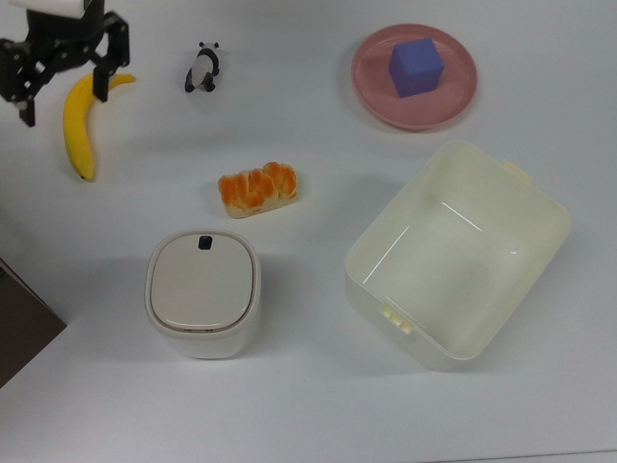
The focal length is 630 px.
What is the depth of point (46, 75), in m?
0.653
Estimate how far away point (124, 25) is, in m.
0.695
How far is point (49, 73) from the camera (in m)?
0.653
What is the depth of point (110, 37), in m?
0.699
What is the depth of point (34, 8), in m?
0.542
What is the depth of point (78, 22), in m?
0.614
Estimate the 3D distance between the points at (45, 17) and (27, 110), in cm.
11.9
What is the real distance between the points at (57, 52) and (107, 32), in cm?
6.7
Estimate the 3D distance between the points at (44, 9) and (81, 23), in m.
0.073
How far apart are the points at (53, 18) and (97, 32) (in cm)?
4.8
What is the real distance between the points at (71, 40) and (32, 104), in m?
0.094
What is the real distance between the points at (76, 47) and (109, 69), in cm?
5.9
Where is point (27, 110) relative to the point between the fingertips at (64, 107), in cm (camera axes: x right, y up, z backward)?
-2.2, -1.1, 4.8
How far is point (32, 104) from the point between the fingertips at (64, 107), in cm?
5.5
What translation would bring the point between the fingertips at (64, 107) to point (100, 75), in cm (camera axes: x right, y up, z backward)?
4.1, 3.8, -0.3
